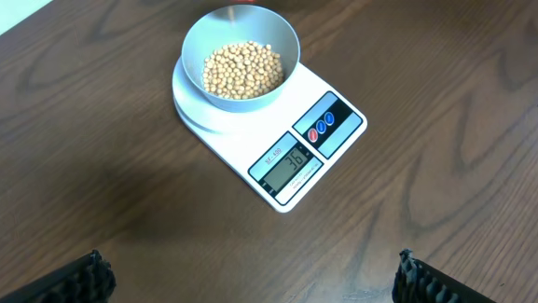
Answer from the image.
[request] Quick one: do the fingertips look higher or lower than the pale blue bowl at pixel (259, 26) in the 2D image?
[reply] Lower.
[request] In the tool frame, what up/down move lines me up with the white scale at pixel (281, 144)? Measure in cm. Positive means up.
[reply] -5.3
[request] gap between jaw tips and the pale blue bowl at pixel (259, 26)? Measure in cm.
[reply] 31.5
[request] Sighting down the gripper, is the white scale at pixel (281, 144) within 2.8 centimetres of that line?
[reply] No.
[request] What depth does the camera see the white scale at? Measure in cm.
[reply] 33.9
